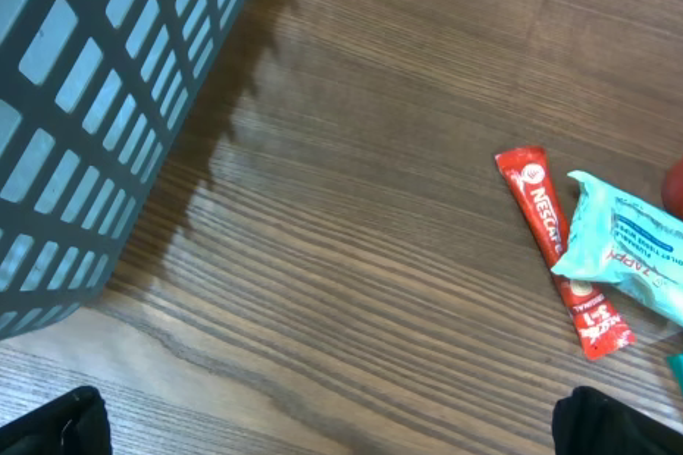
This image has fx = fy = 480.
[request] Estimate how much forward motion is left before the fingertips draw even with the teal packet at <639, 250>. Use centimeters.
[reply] 20 cm
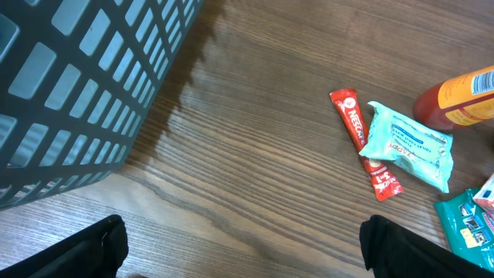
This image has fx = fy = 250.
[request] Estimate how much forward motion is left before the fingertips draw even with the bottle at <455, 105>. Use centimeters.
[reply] 20 cm
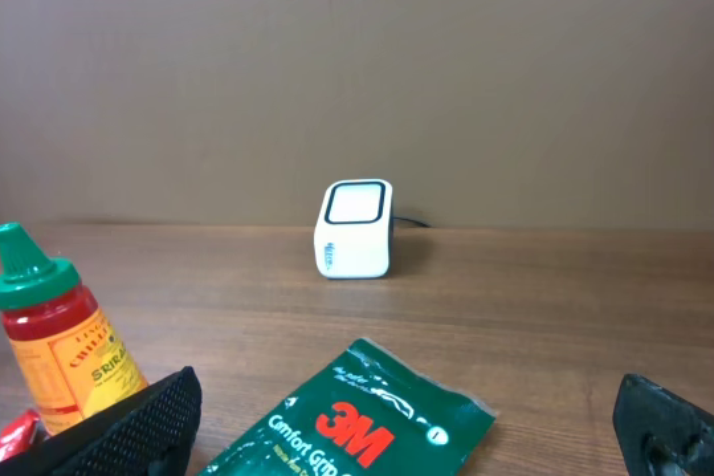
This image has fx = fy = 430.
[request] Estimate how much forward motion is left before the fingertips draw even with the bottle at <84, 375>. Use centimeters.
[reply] 13 cm
